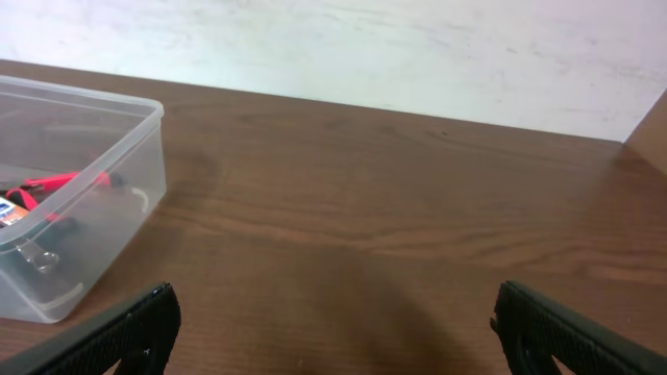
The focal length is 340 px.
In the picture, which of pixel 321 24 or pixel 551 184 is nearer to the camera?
pixel 551 184

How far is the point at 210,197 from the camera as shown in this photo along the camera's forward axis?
14.33 inches

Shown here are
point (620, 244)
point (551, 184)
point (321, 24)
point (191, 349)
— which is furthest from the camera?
point (321, 24)

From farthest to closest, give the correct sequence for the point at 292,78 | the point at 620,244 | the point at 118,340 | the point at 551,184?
the point at 292,78 > the point at 551,184 > the point at 620,244 > the point at 118,340

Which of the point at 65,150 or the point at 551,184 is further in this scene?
the point at 551,184

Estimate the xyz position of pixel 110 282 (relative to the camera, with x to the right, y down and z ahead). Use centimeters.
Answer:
(-17.6, 7.8, 26.9)

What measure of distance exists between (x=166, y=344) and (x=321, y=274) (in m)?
0.21

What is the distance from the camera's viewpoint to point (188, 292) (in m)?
0.27

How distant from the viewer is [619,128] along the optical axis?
61.0 cm

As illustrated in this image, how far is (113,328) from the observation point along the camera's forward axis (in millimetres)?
69

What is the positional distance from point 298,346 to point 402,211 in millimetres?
195

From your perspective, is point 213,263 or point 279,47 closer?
point 213,263

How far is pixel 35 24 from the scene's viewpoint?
53.7 centimetres

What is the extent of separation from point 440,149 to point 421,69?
5.76 inches

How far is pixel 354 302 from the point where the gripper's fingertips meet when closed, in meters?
0.20

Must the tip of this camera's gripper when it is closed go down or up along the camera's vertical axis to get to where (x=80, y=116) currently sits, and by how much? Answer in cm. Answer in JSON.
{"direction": "up", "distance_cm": 10.2}

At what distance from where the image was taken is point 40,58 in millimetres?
571

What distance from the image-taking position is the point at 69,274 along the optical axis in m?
0.23

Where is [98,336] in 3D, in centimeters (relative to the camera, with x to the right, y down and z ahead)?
(-4.5, 2.9, 6.5)

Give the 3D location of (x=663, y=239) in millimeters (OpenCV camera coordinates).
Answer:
(399, 64, 402)

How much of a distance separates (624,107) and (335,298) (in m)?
0.64

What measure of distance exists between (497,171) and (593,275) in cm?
18.4

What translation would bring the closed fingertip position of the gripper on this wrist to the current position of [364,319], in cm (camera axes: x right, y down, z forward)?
(2.7, 7.2, 17.5)

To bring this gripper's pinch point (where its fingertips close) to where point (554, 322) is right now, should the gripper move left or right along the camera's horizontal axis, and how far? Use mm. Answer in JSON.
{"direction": "right", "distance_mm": 48}

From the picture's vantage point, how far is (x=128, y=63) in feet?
1.87

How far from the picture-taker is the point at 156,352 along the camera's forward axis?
0.281 ft

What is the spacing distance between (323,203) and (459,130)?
32.1 centimetres
